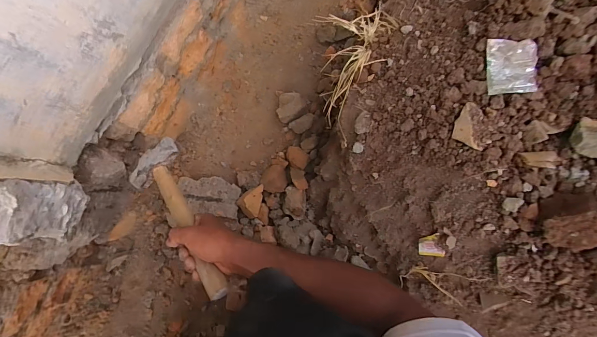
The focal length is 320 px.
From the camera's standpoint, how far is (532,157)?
1.337 feet

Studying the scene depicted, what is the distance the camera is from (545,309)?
1.301 feet

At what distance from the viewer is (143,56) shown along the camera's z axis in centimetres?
50.2

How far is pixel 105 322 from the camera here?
2.217 feet

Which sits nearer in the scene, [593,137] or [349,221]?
[593,137]

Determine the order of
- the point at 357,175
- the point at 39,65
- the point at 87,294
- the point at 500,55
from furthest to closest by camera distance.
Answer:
the point at 87,294 → the point at 357,175 → the point at 500,55 → the point at 39,65

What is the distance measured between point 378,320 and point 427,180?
21.8 cm

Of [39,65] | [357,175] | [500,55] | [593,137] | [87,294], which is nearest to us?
[39,65]

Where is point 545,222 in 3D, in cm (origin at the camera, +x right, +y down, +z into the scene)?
(28.9, 6.3, 37.3)

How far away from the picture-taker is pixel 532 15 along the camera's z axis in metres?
0.446

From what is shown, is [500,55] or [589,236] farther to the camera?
[500,55]

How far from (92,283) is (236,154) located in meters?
0.400

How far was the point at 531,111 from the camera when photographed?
418 millimetres

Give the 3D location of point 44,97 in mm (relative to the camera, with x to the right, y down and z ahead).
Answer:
(-297, -82, 372)

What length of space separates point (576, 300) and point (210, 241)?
462 millimetres

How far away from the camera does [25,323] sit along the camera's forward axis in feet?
1.799

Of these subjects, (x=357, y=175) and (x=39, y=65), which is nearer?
(x=39, y=65)

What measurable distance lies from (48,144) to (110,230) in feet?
0.997

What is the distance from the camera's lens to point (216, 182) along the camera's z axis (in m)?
0.676

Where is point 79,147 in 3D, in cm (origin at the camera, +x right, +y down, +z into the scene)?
(-32.0, -3.1, 46.5)

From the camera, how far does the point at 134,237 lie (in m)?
0.680

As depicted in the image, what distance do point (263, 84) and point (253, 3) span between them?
190 mm

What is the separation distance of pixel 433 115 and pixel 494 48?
0.400 ft
